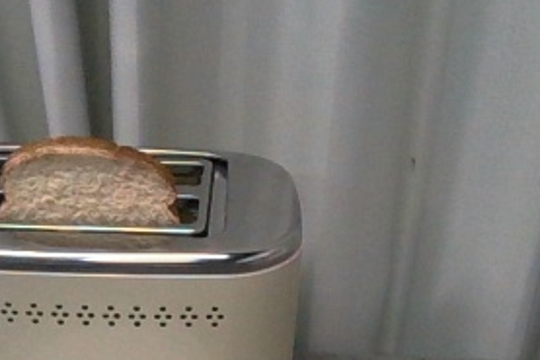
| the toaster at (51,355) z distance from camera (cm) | 42 |
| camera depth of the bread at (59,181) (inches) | 16 |
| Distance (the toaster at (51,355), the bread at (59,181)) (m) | 0.09 |
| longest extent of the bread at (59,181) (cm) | 9 |
